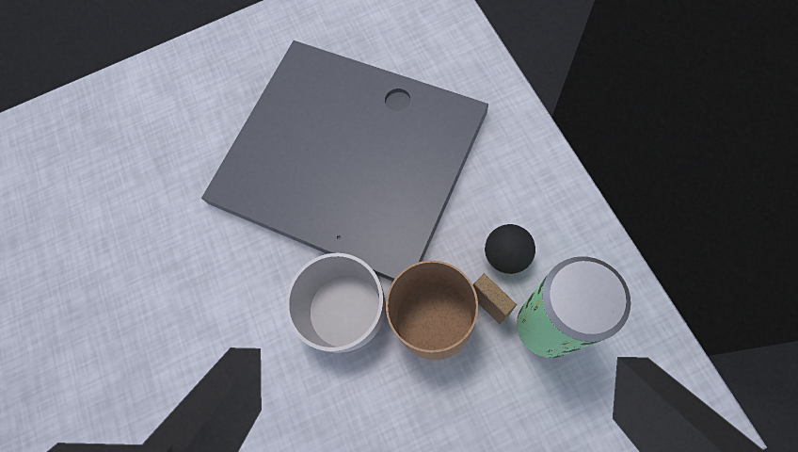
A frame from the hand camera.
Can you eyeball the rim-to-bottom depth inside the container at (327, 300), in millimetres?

49 mm

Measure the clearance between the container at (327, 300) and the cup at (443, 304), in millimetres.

6 mm

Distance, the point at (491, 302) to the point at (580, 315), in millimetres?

100 mm

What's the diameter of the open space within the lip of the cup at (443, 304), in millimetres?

65 mm

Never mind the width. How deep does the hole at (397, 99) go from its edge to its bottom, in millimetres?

6 mm

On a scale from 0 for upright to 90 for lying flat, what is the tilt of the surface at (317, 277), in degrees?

7°

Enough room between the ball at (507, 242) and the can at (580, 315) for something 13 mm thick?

yes

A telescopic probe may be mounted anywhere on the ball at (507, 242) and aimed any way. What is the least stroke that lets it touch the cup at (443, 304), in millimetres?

33 mm

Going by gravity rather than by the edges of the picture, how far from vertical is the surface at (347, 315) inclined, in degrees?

90°

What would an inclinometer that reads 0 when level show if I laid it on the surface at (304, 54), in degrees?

0°

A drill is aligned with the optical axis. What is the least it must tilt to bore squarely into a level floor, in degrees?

19°

